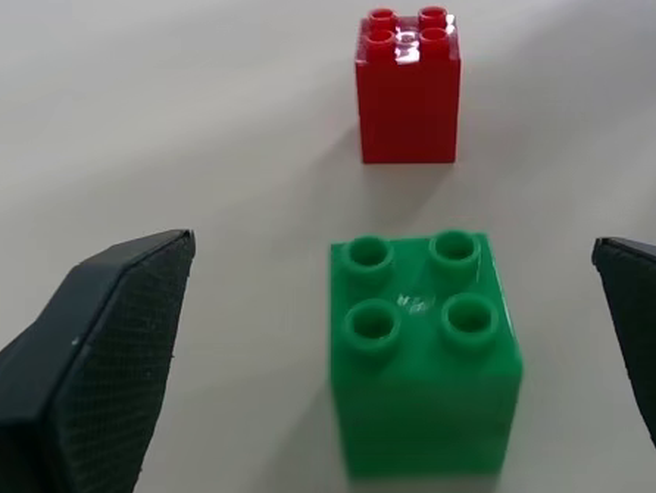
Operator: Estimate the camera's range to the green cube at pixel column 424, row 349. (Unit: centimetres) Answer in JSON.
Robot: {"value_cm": 9.6}
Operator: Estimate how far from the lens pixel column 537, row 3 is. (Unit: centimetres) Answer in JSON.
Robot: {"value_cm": 25.2}
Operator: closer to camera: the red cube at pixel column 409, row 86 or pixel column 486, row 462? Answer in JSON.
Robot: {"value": "pixel column 486, row 462"}
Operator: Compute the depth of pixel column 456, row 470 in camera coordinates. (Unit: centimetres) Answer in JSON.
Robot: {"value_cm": 11.3}
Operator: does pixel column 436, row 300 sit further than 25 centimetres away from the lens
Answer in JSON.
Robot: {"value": false}
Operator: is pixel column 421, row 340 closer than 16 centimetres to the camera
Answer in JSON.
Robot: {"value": true}
